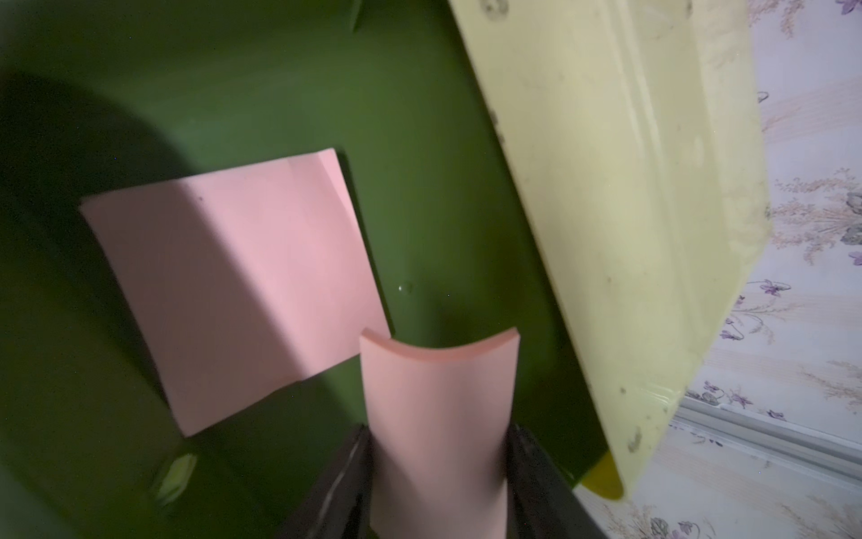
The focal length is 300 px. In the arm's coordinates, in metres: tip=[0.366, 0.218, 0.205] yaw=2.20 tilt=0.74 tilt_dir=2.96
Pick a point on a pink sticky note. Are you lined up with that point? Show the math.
Pink sticky note: at (235, 251)
Going straight down, the gripper lands at: (435, 440)
Error right in the image ≈ -0.055 m
Error up in the image ≈ 0.056 m
Image right, in the arm's axes = (cos(yaw), sin(yaw)) = (cos(2.20), sin(2.20)) = (-0.589, 0.808)
Image up, in the arm's axes = (-sin(yaw), cos(yaw)) = (-0.808, -0.589)
Move = error right * image right + error up * image up = -0.055 * (-0.589, 0.808) + 0.056 * (-0.808, -0.589) = (-0.013, -0.077) m
Target = tip + move = (0.366, 0.218) + (-0.013, -0.077) = (0.353, 0.141) m
Length of the move = sqrt((-0.013)^2 + (-0.077)^2) = 0.078 m
Lined up (within 0.02 m)? 0.078 >= 0.02, so no
